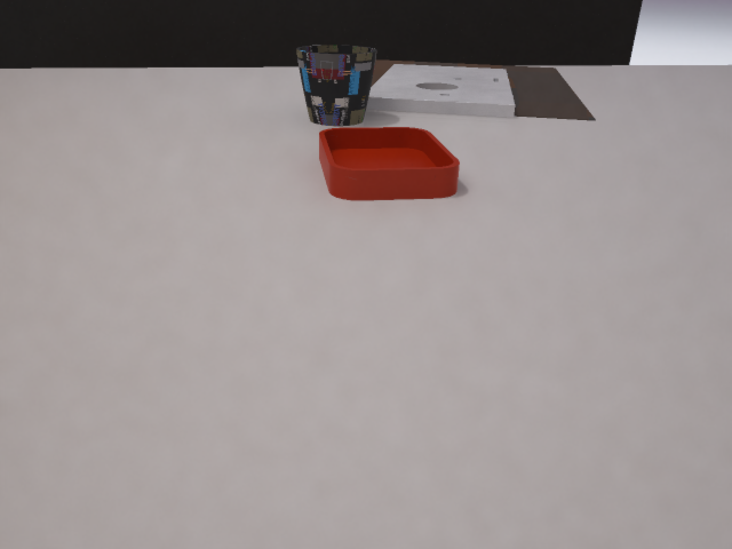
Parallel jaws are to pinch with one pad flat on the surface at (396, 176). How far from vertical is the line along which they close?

90 degrees

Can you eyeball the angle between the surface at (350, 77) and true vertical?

9 degrees

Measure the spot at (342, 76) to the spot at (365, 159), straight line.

0.103 m

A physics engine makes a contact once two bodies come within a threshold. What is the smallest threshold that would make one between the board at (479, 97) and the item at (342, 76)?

0.023 m

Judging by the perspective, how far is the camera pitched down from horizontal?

26 degrees

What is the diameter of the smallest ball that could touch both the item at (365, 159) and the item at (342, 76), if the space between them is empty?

0.071 m

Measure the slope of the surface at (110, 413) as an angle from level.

0 degrees

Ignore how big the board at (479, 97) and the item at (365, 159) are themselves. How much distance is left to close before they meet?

0.126 m

